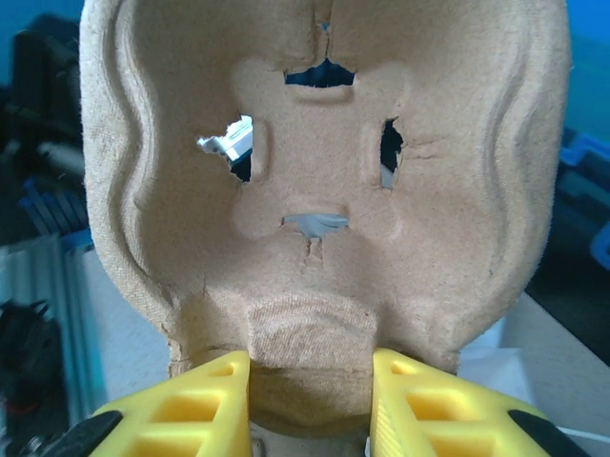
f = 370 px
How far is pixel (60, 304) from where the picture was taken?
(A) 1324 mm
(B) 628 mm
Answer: B
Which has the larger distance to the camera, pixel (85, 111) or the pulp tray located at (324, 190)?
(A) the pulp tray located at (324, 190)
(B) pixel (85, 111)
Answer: A
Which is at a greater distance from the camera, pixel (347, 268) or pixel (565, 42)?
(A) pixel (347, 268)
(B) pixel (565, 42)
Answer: A
